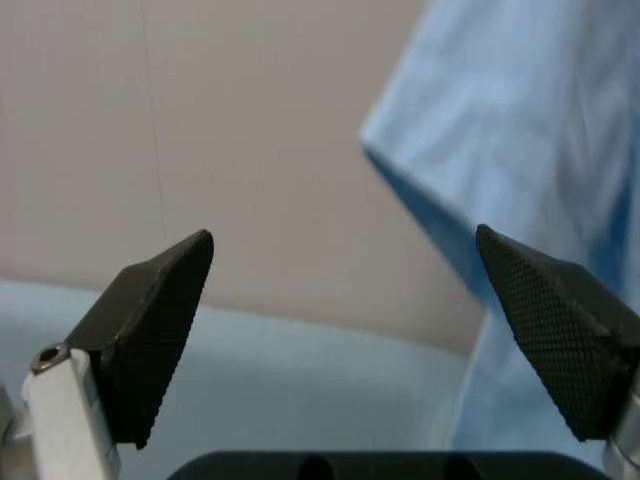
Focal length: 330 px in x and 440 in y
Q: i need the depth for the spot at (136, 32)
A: Roughly 58.1 centimetres.
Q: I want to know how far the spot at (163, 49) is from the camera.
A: Roughly 58.0 centimetres from the viewpoint.
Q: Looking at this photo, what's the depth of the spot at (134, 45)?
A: 58.7 centimetres from the camera.
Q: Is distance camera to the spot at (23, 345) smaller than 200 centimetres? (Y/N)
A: Y
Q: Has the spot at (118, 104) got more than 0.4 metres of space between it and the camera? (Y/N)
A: Y
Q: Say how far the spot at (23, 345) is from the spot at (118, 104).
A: Roughly 44.6 centimetres.
